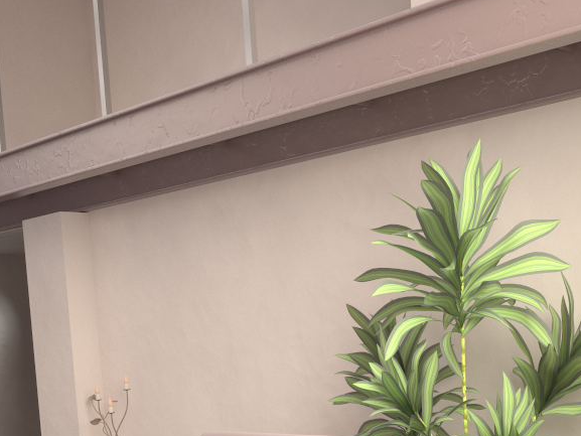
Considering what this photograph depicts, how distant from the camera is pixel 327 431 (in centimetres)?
400

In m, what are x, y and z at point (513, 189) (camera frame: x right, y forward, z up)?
(0.82, 3.46, 0.09)

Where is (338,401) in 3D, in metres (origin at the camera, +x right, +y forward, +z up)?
(0.18, 3.33, -0.67)

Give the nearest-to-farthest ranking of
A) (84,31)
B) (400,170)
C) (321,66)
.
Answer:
(321,66)
(400,170)
(84,31)

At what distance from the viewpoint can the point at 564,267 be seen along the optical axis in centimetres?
281

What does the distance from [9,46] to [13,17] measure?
0.25 metres

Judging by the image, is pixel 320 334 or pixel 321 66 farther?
pixel 320 334

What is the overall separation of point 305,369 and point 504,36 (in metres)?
1.90

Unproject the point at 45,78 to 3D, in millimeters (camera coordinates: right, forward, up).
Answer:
(-2049, 7959, 1141)

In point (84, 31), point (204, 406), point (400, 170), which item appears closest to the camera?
point (400, 170)

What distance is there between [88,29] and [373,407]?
6177mm

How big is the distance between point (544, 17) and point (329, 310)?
175 centimetres

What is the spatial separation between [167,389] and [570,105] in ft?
8.25

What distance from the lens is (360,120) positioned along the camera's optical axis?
3935 millimetres

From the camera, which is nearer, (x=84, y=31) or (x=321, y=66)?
(x=321, y=66)

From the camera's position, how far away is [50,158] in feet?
14.0

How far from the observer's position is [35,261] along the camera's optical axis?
5.30 meters

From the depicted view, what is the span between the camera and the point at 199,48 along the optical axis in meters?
7.38

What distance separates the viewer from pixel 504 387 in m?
2.81

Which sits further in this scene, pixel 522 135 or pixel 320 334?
pixel 320 334

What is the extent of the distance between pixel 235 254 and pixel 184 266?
38cm

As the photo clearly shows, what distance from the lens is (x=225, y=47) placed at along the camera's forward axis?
283 inches

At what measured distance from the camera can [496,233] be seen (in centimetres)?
349
